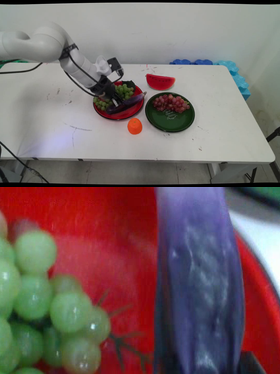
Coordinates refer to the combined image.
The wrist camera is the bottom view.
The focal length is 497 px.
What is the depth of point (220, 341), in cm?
18.3
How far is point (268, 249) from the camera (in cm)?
27.6
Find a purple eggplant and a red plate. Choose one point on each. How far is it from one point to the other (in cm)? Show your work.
Purple eggplant: at (198, 291), depth ≈ 18.3 cm
Red plate: at (102, 218), depth ≈ 26.9 cm
Offset in the image plane ≈ 6.0 cm
Depth offset = 26.9 - 18.3 = 8.6 cm
Distance = √(offset in the image plane² + depth offset²) = √(6.0² + 8.6²) = 10.5 cm
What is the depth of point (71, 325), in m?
0.230
